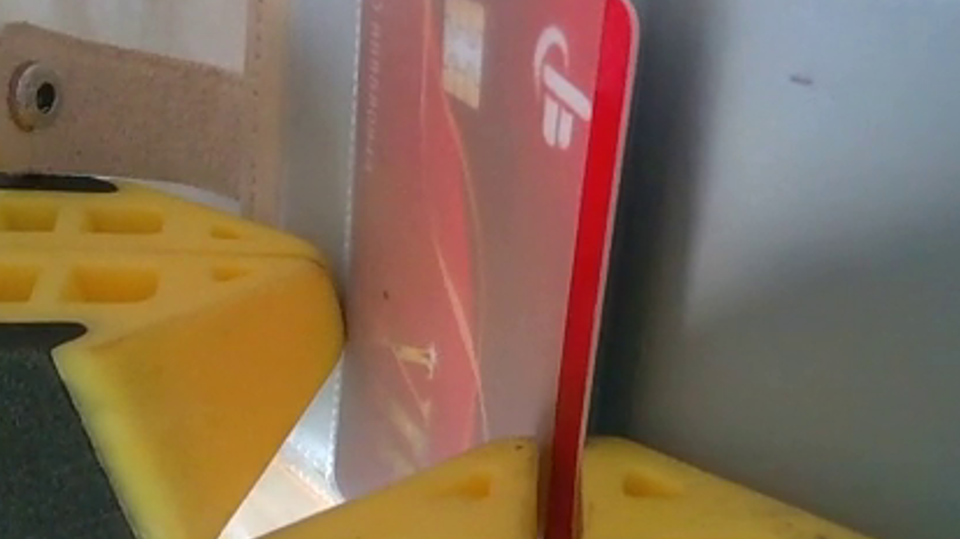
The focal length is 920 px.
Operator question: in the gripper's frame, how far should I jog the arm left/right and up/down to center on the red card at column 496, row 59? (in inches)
left by 0.3, up by 1.5
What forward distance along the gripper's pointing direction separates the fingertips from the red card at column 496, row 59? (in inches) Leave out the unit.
0.9
